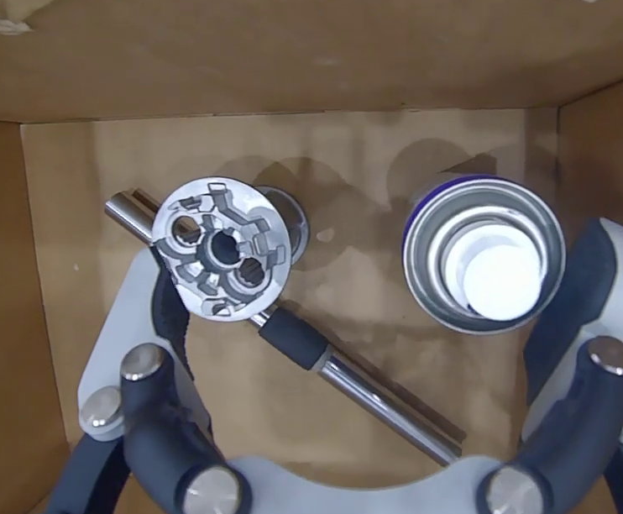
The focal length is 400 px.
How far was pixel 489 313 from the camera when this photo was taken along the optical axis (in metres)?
0.09

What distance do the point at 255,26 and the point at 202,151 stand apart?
0.485 ft

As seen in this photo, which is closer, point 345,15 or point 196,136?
point 345,15

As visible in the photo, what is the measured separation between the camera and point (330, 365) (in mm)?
216

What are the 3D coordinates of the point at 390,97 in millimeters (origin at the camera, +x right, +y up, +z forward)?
(30, 61, 153)

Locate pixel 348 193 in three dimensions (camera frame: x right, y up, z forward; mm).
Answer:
(18, 29, 206)

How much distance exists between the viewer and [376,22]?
7.5 centimetres

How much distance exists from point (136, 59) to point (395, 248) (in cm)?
14.1

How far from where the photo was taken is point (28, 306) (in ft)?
0.86

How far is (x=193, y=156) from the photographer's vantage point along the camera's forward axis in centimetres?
22.3

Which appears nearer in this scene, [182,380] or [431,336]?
[182,380]

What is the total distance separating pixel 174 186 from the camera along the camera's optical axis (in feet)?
0.75

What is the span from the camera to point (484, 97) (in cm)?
14.5

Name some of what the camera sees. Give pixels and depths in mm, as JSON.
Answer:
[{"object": "round metal disc", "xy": [223, 259], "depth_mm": 171}, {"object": "metal rod", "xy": [361, 383], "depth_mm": 215}, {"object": "upright spray can", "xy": [481, 259], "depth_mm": 96}]

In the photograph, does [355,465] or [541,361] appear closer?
[541,361]

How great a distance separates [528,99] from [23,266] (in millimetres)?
279

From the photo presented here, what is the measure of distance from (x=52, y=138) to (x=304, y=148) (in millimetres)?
142

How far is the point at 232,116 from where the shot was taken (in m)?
0.21
